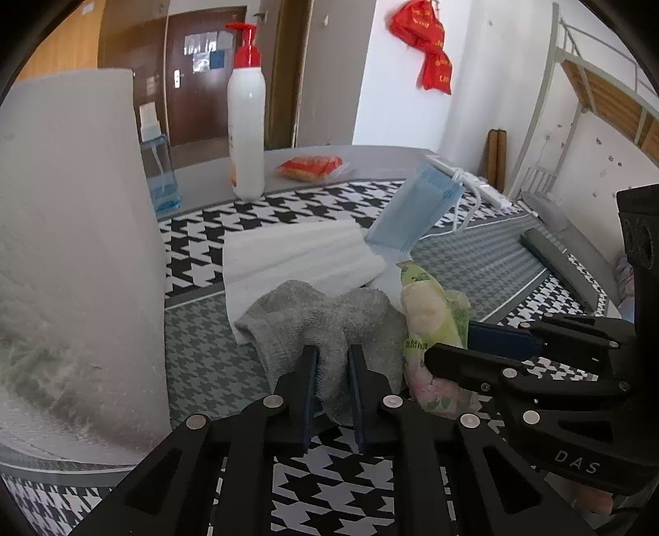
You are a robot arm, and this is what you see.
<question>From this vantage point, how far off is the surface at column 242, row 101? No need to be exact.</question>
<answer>It's about 0.2 metres away.</answer>
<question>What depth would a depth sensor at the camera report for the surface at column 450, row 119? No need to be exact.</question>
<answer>1.3 metres from the camera.</answer>
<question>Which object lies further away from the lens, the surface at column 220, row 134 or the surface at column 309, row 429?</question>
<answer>the surface at column 220, row 134</answer>
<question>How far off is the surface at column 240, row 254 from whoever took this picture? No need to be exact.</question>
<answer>About 0.2 metres from the camera.</answer>
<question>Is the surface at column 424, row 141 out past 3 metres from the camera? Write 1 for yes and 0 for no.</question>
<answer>0</answer>
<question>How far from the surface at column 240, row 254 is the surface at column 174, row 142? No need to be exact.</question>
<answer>The distance is about 3.7 metres.</answer>
